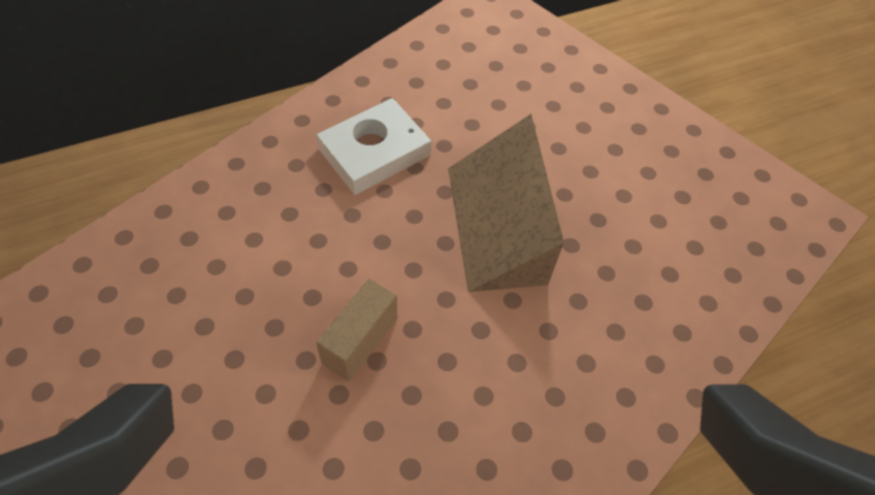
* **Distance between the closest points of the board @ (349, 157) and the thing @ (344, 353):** 0.093 m
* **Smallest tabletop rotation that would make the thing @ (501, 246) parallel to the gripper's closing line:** 83 degrees
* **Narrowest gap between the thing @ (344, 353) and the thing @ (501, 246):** 0.053 m
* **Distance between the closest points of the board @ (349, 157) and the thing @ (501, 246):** 0.019 m
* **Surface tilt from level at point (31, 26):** 90 degrees
